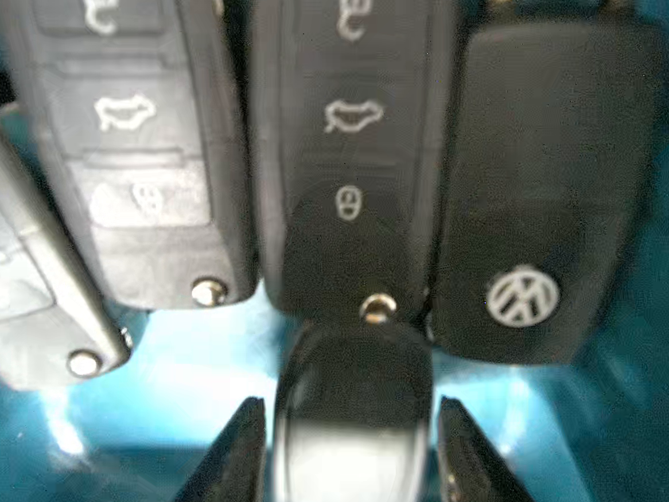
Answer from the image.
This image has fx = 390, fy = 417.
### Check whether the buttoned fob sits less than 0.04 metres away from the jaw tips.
no

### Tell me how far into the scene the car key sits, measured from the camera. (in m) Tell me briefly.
Approximately 0.077 metres.

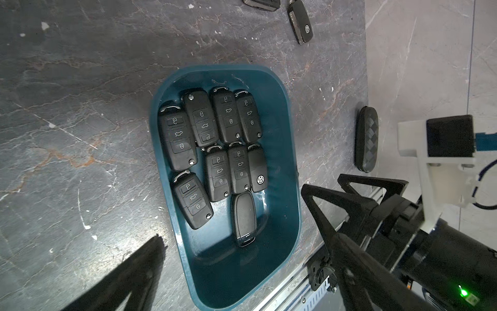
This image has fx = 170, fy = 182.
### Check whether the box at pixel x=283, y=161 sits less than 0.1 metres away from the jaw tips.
no

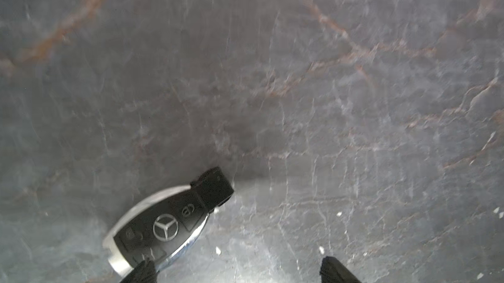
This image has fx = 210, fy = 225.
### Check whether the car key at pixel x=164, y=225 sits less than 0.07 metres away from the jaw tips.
yes

